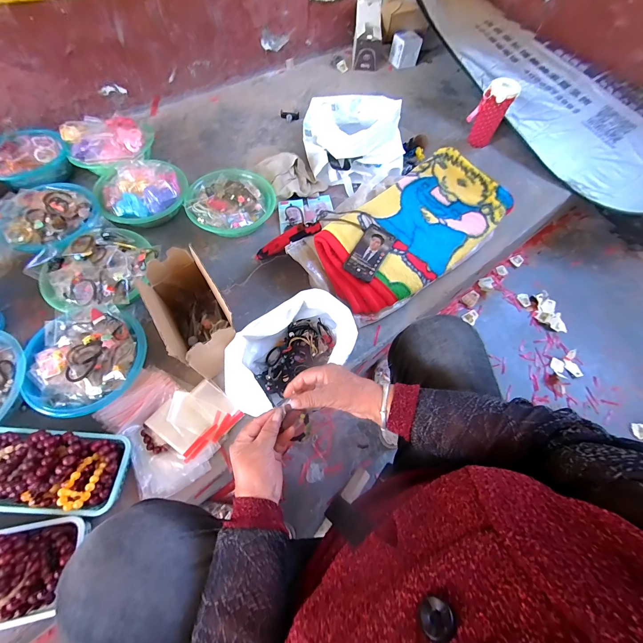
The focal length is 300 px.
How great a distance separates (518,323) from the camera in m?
1.033

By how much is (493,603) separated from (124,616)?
1.155 feet

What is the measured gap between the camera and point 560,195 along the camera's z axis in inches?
42.37

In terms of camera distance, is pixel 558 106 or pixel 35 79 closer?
pixel 35 79

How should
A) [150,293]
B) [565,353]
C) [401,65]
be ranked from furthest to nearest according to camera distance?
[401,65] → [565,353] → [150,293]

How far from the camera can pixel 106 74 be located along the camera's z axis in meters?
0.957

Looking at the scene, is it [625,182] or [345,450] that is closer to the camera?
[345,450]

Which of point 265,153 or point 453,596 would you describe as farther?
point 265,153

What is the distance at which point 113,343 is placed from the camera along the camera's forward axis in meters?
0.592

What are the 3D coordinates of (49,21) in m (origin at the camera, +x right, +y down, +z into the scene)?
(-0.743, -0.820, 0.807)

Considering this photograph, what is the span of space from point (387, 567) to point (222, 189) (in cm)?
91.5

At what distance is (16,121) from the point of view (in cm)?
89.4

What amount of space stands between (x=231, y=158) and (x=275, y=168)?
0.223 meters

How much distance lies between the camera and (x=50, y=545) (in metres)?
0.481

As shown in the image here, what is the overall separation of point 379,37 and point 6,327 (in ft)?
5.574

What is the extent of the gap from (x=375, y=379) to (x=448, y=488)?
22.43 inches

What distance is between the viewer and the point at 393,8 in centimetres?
125.9

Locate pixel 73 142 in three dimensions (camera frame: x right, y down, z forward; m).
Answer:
(-0.722, -0.520, 0.860)

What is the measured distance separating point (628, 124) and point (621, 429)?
121.1 cm

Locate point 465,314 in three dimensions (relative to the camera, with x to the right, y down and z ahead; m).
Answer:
(0.495, -0.024, 1.014)

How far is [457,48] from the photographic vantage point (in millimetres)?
1179

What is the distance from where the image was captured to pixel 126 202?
76.4 cm

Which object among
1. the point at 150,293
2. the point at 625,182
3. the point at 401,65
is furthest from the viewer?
the point at 401,65
